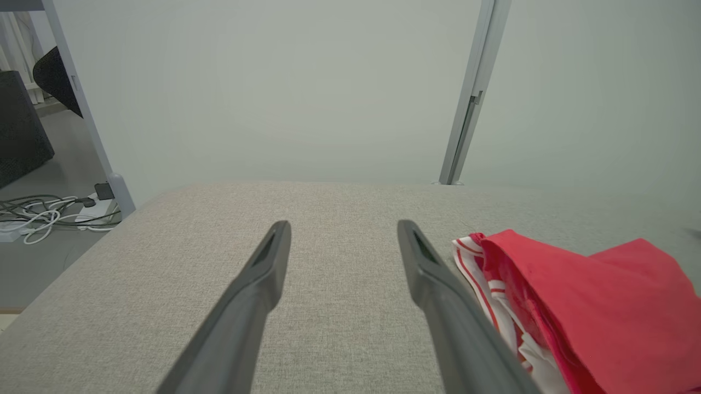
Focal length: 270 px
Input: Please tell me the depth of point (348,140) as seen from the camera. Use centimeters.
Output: Estimated at 75.4 centimeters.
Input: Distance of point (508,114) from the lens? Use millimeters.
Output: 737 millimeters, roughly.
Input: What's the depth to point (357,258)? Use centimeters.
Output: I'd say 30.6 centimeters.
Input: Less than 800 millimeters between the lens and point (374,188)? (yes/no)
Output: Yes.
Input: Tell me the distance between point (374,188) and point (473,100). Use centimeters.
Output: I get 46.1 centimeters.
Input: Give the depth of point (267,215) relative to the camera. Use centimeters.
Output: Around 38.1 centimeters.
